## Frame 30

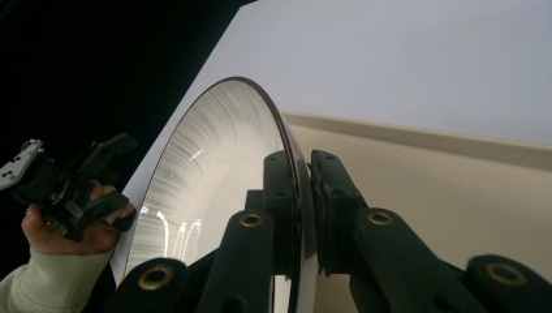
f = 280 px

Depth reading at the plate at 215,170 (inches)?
7.6 inches.
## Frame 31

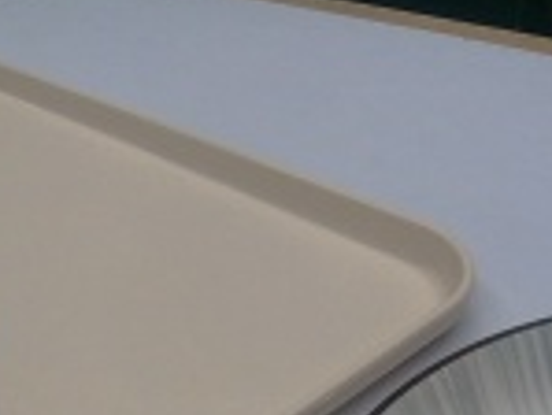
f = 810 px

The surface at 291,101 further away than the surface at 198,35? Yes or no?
No.
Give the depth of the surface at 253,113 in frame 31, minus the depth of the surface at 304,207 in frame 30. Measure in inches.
11.8 inches.
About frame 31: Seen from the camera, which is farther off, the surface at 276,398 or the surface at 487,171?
The surface at 487,171.
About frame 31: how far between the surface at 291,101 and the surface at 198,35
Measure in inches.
5.5 inches.
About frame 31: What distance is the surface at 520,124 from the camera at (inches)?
14.2 inches.
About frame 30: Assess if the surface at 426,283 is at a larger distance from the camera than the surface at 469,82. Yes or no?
No.
